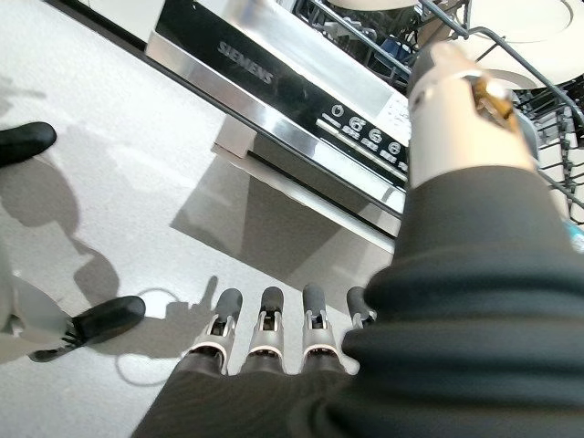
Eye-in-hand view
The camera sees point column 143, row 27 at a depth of 61.9 cm.
